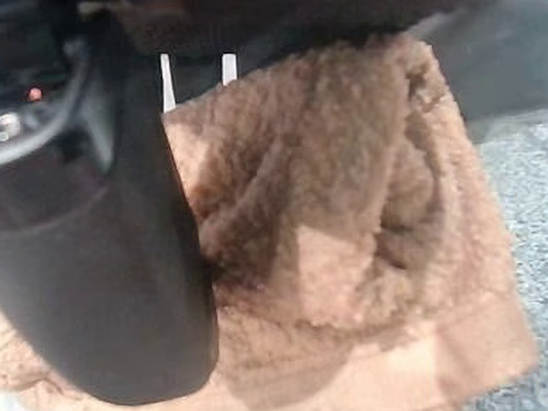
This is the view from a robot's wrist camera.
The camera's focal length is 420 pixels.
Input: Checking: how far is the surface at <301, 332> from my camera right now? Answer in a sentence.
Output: From the lens, the surface at <301, 332> is about 99 mm away.
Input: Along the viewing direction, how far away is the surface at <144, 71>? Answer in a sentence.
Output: The range from the camera to the surface at <144, 71> is 61 mm.
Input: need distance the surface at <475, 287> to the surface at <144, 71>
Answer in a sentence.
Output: The distance from the surface at <475, 287> to the surface at <144, 71> is 85 mm.
